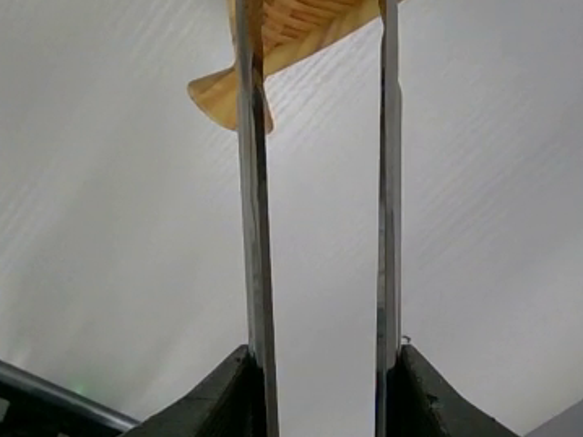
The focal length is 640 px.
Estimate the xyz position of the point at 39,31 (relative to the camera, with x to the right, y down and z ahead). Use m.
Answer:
(-0.099, -0.074, 0.266)

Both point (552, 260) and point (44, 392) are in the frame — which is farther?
point (44, 392)

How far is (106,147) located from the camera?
295mm

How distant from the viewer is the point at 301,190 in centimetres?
30.7

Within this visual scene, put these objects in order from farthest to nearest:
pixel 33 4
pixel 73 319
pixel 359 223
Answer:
pixel 73 319 → pixel 359 223 → pixel 33 4

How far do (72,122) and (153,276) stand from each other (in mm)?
92

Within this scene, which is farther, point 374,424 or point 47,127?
point 374,424

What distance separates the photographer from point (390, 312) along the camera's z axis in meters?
0.347

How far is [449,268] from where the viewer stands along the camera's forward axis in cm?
33.3

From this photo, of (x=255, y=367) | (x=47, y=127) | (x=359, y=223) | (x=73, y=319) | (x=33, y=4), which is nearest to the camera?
(x=255, y=367)

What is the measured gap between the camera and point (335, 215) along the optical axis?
315 millimetres

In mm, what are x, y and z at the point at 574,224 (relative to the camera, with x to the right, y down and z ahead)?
(145, 3, 316)

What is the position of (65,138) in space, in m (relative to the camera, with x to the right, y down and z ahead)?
(-0.100, -0.035, 0.293)

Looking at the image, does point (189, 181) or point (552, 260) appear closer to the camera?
point (189, 181)

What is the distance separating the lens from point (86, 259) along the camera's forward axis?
1.091 feet

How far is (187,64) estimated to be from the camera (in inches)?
10.71

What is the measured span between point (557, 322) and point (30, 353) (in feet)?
1.007

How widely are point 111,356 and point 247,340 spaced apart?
0.082 m

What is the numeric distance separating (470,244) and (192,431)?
25.7 centimetres

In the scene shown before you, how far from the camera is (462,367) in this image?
379 mm

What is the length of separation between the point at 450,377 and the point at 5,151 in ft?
0.900

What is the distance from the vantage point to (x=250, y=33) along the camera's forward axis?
0.214 meters

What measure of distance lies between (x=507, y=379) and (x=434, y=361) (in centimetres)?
5.2
